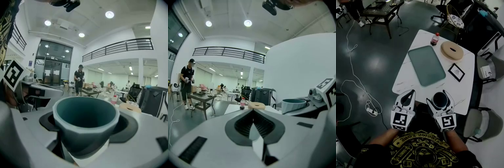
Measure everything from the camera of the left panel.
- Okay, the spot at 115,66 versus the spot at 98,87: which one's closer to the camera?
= spot at 98,87
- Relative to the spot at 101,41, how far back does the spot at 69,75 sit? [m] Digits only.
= 2.04
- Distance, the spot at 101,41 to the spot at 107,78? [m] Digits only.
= 4.39
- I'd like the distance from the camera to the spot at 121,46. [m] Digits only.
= 2.18
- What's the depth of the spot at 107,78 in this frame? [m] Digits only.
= 6.15
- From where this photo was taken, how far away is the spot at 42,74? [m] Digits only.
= 3.92
